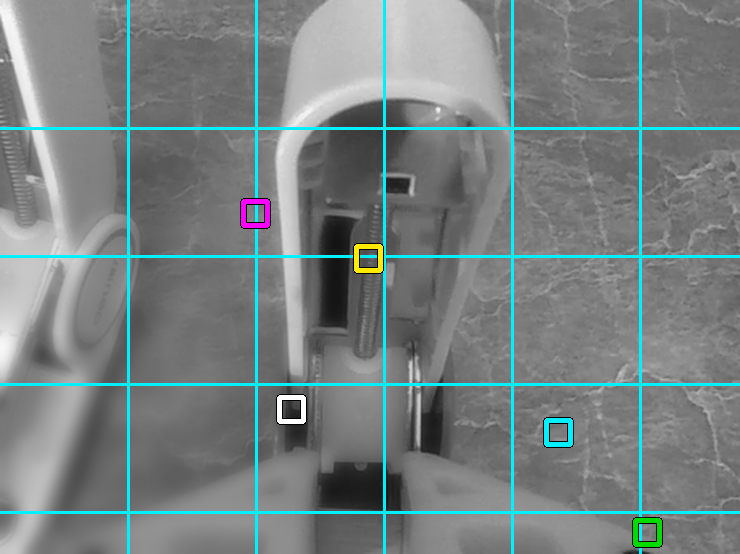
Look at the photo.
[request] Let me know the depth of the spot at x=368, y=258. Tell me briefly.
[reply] The spot at x=368, y=258 is at a depth of 7.9 cm.
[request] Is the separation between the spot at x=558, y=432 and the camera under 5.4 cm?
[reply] No
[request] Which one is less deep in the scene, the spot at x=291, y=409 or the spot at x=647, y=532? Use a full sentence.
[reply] Looking at the spot at x=291, y=409 and the spot at x=647, y=532, what sits nearer the lens is the spot at x=291, y=409.
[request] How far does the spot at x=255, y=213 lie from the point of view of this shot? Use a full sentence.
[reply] The distance between the lens and the spot at x=255, y=213 is 12.1 cm.
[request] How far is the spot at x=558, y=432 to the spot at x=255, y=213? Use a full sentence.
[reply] Measured point to point, the spot at x=558, y=432 and the spot at x=255, y=213 are 7.1 cm apart.
